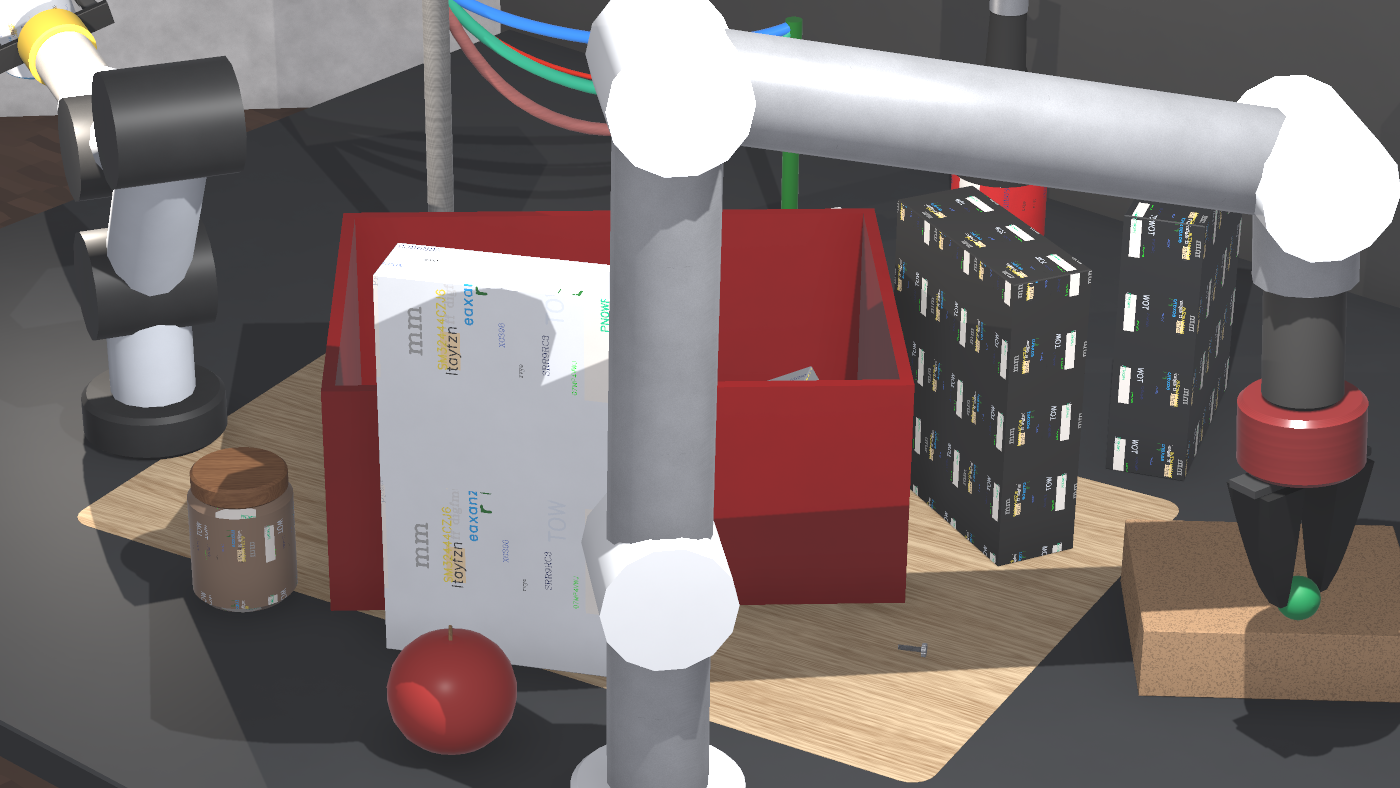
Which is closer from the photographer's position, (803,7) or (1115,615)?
(1115,615)

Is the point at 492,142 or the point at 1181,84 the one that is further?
the point at 492,142

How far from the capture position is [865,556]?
2.32 meters

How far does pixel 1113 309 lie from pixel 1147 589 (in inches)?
21.94

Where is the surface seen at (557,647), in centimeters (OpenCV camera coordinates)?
(-9.6, 17.0, 224.3)

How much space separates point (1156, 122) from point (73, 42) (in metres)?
1.13

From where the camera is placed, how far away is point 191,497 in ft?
7.54

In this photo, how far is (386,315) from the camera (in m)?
2.16

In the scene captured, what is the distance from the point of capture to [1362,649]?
2209 mm

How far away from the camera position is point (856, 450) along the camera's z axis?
228.2cm

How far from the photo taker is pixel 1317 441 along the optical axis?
6.559ft

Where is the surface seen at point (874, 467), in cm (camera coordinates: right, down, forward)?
(11.9, 5.0, 228.9)

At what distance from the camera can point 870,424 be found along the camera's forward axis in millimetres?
2274

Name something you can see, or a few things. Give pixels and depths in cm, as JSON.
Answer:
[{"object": "ball", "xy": [1302, 599], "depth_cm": 207.2}, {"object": "box", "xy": [492, 448], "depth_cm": 218.6}]

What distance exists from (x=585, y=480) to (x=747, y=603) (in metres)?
0.21

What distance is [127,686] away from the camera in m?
2.23

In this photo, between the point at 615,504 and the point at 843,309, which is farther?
the point at 843,309

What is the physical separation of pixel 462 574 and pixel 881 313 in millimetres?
373
